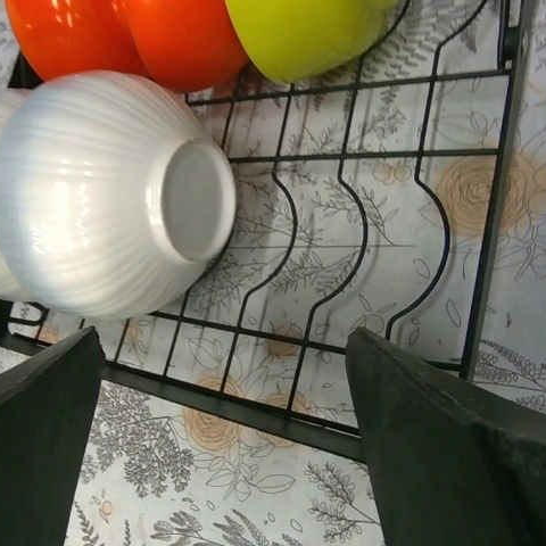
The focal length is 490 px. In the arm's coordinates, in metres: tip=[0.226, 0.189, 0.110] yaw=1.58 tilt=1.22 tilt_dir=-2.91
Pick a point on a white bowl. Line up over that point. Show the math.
White bowl: at (112, 179)
Where the gripper would land: (341, 368)
Offset right in the picture ≈ -0.046 m
Offset up in the picture ≈ 0.065 m
Picture right, in the arm's axes = (cos(yaw), sin(yaw)) = (cos(1.58), sin(1.58)) = (-0.009, 1.000)
Picture up, in the arm's axes = (-sin(yaw), cos(yaw)) = (-1.000, -0.009)
Move = offset right × picture right + offset up × picture up = -0.046 × (-0.009, 1.000) + 0.065 × (-1.000, -0.009) = (-0.065, -0.047) m
Goal = tip + move = (0.226, 0.189) + (-0.065, -0.047) = (0.161, 0.142) m
Distance to move = √((-0.065)² + (-0.047)²) = 0.080 m
Lined up to begin with (within 0.02 m)? 0.080 ≥ 0.02, so no
